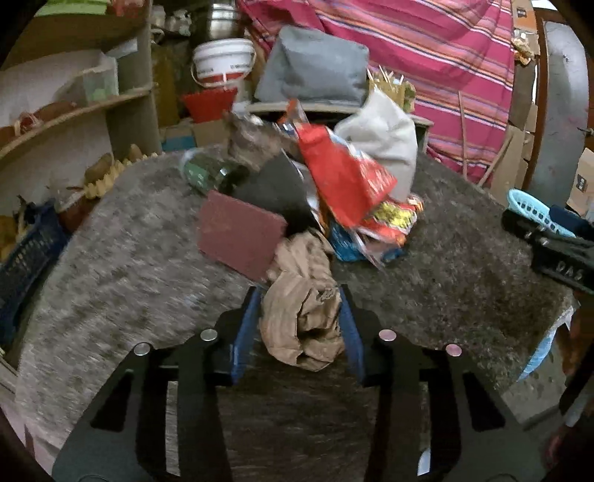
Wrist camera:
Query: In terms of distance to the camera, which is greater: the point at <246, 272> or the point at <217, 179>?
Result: the point at <217, 179>
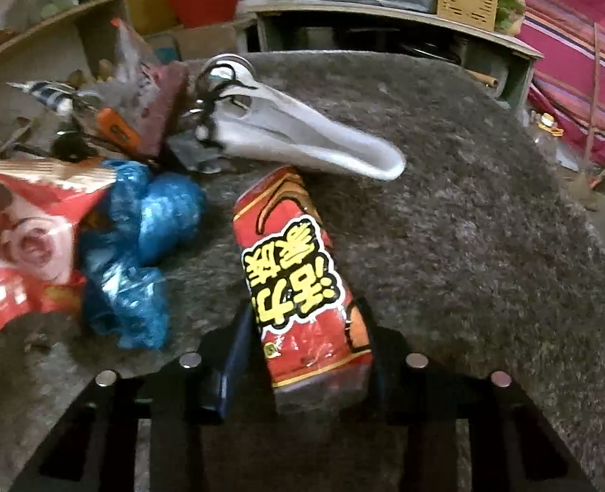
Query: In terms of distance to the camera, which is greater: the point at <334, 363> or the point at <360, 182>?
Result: the point at <360, 182>
